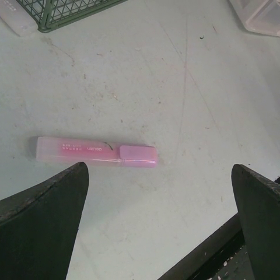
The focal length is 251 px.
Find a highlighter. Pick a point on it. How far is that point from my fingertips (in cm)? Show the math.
Where the fingertips would meet: pixel (158, 171), depth ≈ 14.9 cm
Highlighter: pixel (96, 153), depth ≈ 23.6 cm
Forward = object depth - fingertip depth = 23.6 - 14.9 = 8.7 cm
Right of the fingertips ≈ -5.9 cm
Down from the fingertips ≈ -0.6 cm
Straight-line distance = √(forward² + right² + down²) = √(8.7² + (-5.9)² + (-0.6)²) = 10.5 cm
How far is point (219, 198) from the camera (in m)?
0.31
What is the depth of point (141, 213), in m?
0.25
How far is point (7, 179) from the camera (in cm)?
20.4
